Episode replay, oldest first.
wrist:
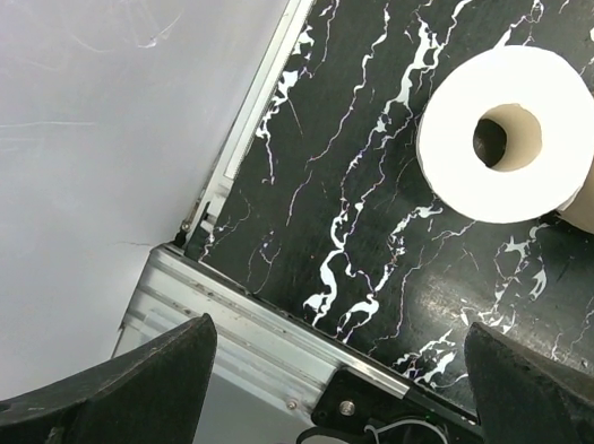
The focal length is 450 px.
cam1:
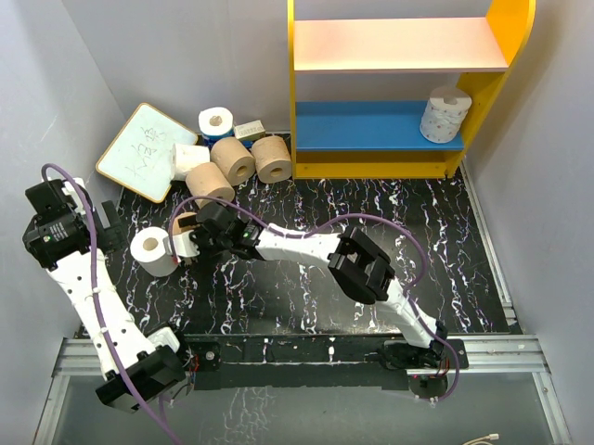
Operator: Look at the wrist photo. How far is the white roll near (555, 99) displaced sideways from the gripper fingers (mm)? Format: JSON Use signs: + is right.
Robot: {"right_mm": 125}
